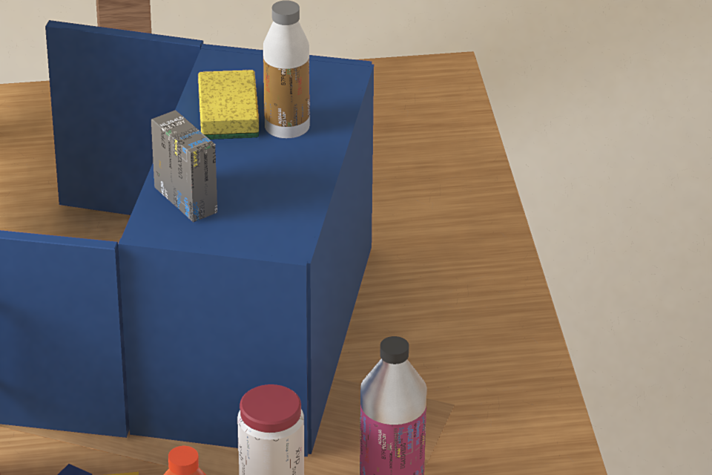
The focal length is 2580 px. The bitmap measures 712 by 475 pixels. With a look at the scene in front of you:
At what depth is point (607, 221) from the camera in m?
4.52

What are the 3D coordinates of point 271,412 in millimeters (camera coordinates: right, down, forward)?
(-87, 180, 2663)

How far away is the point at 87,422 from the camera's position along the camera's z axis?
9.317 ft

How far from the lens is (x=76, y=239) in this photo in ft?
8.86

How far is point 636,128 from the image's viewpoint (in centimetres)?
474.7

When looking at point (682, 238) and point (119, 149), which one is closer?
point (119, 149)

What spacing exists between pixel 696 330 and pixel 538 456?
4.899ft

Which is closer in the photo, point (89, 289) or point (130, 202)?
point (89, 289)

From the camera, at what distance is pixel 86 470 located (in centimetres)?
280.6

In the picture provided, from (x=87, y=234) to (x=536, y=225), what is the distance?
1.50m

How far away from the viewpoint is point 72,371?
2.80 metres

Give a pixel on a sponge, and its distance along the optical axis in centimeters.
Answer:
(228,105), 285.4 centimeters

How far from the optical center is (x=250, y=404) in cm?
267.2

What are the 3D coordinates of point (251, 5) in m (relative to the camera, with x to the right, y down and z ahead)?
(-0.205, -0.456, 5.077)

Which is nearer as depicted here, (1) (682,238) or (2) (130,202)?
(2) (130,202)

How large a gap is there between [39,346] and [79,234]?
0.38 meters

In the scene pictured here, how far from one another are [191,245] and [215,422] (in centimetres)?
23.2

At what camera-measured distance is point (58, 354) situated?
278.7 centimetres
